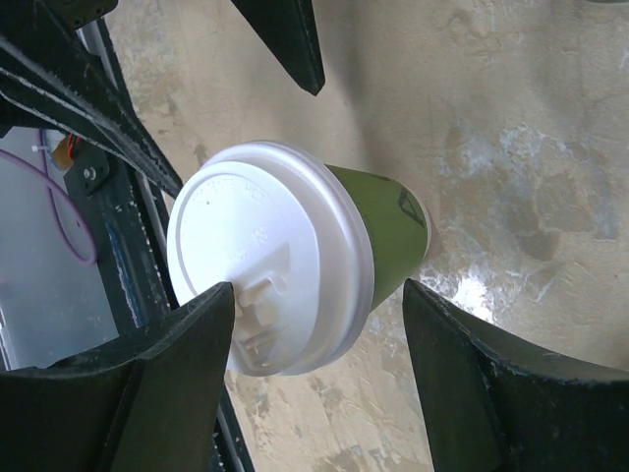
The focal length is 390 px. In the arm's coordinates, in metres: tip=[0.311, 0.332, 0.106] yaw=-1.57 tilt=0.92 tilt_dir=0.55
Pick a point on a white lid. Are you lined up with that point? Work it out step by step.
White lid: pixel (262, 221)
Where the gripper would land if lowered vertically: (318, 288)
Offset right in the picture: about -0.005 m
Offset up in the picture: about 0.027 m
Picture right, in the arm's axes = (cos(yaw), sin(yaw)) = (cos(-1.57), sin(-1.57)) = (0.001, -1.000)
Picture up, in the arm's axes = (-sin(yaw), cos(yaw)) = (1.000, 0.001)
Move = offset right * picture right + offset up * picture up = -0.005 * (0.001, -1.000) + 0.027 * (1.000, 0.001) = (0.027, 0.005) m
New position = tip + move = (0.311, 0.332) + (0.027, 0.005) = (0.338, 0.337) m
Distance to move = sqrt(0.027^2 + 0.005^2) = 0.027 m
Lined up (within 0.02 m)? 0.027 >= 0.02, so no
